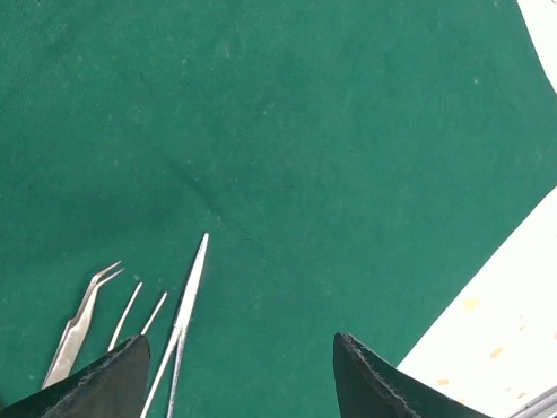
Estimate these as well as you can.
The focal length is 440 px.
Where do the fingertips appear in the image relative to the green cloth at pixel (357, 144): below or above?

below

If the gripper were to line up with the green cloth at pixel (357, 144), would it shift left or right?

right

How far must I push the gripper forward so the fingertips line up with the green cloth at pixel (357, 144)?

146 mm

